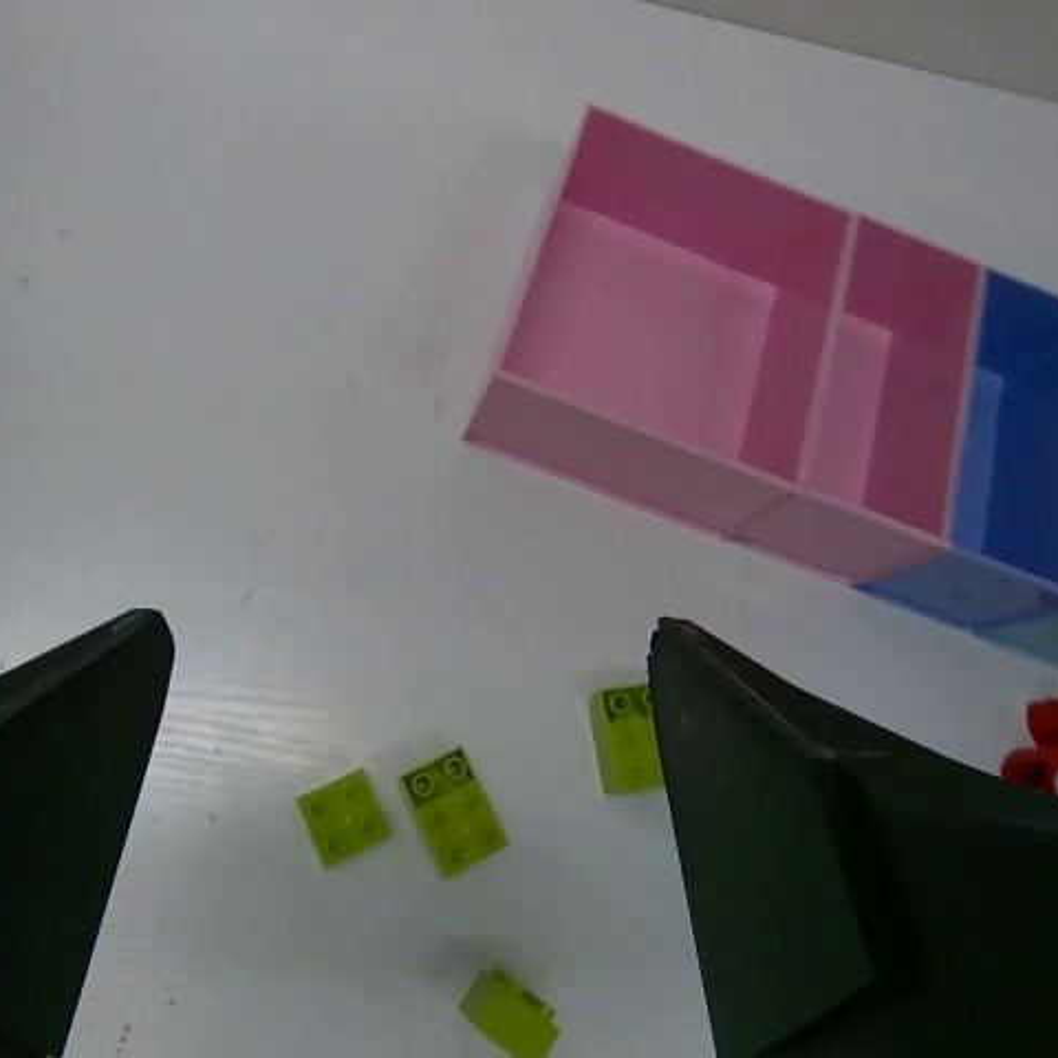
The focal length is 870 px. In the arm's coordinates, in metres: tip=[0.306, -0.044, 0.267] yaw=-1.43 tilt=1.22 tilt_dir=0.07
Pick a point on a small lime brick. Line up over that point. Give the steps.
Small lime brick: pixel (342, 814)
Spot straight below the gripper: (314, 757)
Offset right in the picture ≈ 0.012 m
Offset up in the picture ≈ -0.024 m
Picture right, in the arm's axes = (cos(yaw), sin(yaw)) = (cos(-1.43), sin(-1.43)) = (0.140, -0.990)
Picture up, in the arm's axes = (-sin(yaw), cos(yaw)) = (0.990, 0.140)
Move = offset right * picture right + offset up * picture up = 0.012 * (0.140, -0.990) + (-0.024) * (0.990, 0.140) = (-0.022, -0.015) m
Target = tip + move = (0.306, -0.044) + (-0.022, -0.015) = (0.284, -0.059) m
Distance to move = sqrt((-0.022)^2 + (-0.015)^2) = 0.027 m
Lined up before the move (within 0.02 m)? 0.027 >= 0.02, so no
